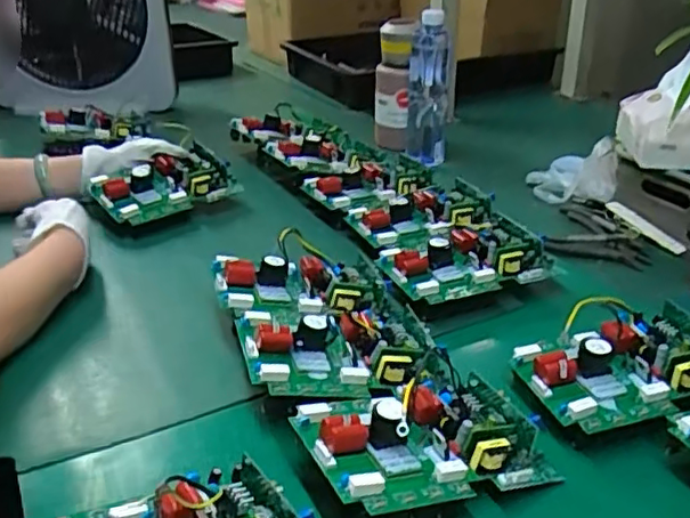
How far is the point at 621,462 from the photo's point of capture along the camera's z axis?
524mm

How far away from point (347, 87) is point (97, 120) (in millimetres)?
520

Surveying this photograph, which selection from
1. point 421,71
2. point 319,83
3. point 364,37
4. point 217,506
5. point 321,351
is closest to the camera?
point 217,506

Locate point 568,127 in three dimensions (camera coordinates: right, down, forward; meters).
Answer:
(0.470, -0.277, 1.442)

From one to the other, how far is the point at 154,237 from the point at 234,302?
28.8 cm

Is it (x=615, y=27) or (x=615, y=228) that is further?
(x=615, y=27)

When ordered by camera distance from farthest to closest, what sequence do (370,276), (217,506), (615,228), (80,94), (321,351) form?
(80,94)
(615,228)
(370,276)
(321,351)
(217,506)

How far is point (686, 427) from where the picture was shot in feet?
1.612

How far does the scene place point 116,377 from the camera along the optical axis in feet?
2.023

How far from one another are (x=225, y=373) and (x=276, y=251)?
0.445ft

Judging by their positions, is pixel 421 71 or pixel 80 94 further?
pixel 80 94

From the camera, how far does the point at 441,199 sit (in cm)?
87.2

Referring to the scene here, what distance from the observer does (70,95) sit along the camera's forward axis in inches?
54.31

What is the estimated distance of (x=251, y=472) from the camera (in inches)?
18.94

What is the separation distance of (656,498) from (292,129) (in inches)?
32.98

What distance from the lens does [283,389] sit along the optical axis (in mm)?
536

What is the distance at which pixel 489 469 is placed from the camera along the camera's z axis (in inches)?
18.99

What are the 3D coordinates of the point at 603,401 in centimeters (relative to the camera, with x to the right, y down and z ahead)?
(20.6, 11.3, 54.3)

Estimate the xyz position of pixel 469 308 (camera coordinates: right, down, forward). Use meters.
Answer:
(0.128, 0.051, 0.708)

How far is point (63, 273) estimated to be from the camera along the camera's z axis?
68.4 cm

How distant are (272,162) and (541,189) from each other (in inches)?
15.96

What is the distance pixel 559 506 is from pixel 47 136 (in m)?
1.013

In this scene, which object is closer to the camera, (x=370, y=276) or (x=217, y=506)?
(x=217, y=506)
